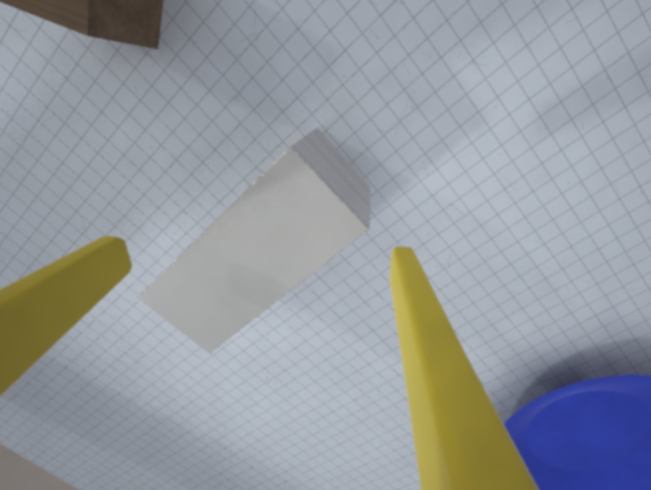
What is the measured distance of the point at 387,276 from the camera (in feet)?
0.616

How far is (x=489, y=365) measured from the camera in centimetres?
20.9

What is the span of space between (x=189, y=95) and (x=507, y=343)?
0.775 feet

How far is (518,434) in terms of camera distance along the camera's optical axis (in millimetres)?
223

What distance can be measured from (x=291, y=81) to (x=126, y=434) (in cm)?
31.6

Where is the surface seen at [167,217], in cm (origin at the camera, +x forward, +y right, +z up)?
(18.9, -9.1, 1.8)

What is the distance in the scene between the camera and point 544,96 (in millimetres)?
130

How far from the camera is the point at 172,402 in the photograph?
268 mm

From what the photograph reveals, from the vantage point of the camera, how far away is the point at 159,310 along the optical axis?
14.7cm

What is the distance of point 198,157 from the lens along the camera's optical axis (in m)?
0.169

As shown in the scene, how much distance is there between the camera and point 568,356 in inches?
7.75

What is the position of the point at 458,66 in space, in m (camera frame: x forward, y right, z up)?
(0.130, 0.062, 0.083)

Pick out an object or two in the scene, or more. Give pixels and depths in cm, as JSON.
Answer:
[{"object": "plate", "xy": [622, 445], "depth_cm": 22.1}, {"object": "block", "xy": [263, 243], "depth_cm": 12.3}]
